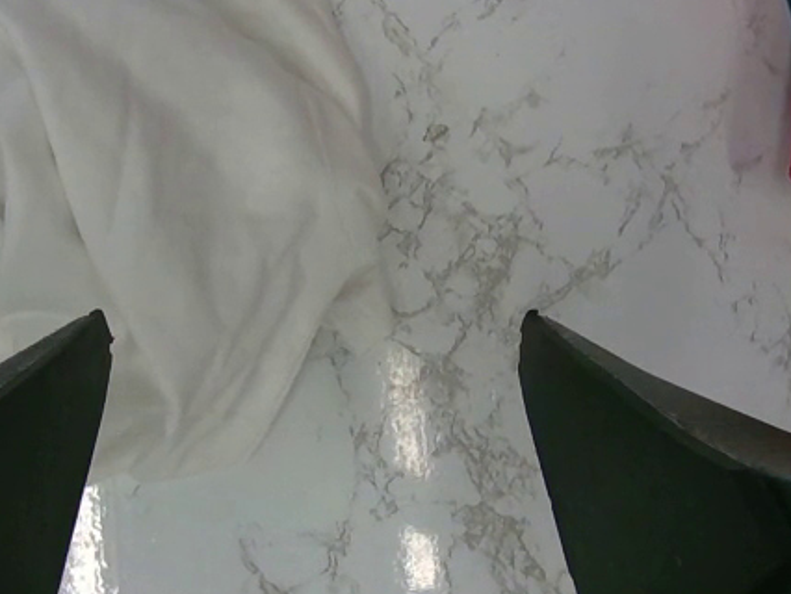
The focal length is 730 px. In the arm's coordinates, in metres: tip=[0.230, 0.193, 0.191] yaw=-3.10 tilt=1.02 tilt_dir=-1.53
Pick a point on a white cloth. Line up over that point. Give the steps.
White cloth: pixel (78, 110)
Going straight down, the gripper lands at: (312, 340)
Offset right in the image ≈ -0.081 m
Offset up in the image ≈ 0.078 m
Image right, in the arm's axes = (cos(yaw), sin(yaw)) = (cos(-3.10), sin(-3.10)) = (-0.999, -0.042)
Image up, in the arm's axes = (-sin(yaw), cos(yaw)) = (0.042, -0.999)
Move = offset right × image right + offset up × image up = -0.081 × (-0.999, -0.042) + 0.078 × (0.042, -0.999) = (0.084, -0.075) m
Target = tip + move = (0.230, 0.193) + (0.084, -0.075) = (0.314, 0.118) m
Length of the move = √(0.084² + (-0.075)²) = 0.113 m
Lined up to begin with (within 0.02 m)? 0.113 ≥ 0.02, so no
